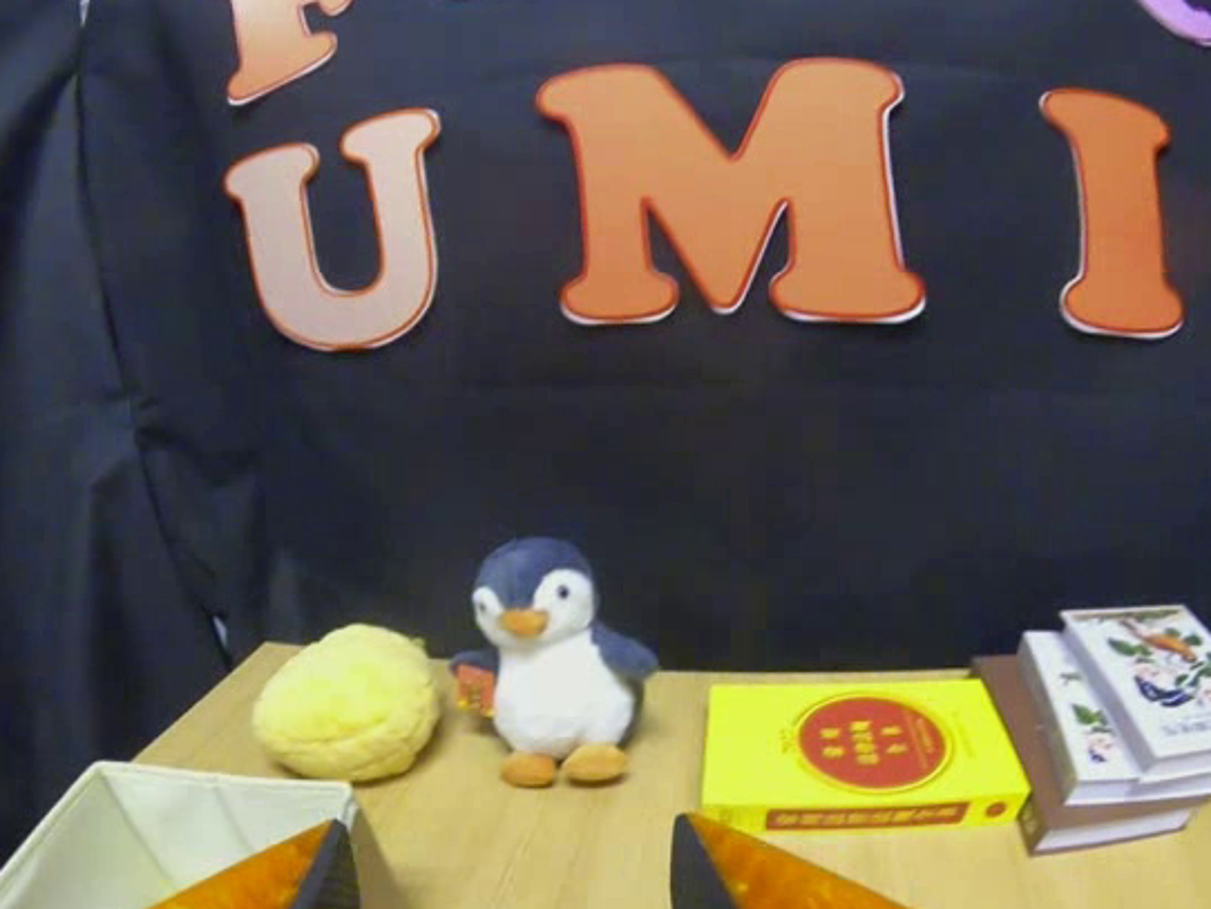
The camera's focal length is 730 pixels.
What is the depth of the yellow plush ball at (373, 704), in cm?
64.7
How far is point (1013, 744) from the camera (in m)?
0.483
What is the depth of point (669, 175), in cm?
63.0
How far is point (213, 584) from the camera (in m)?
1.124
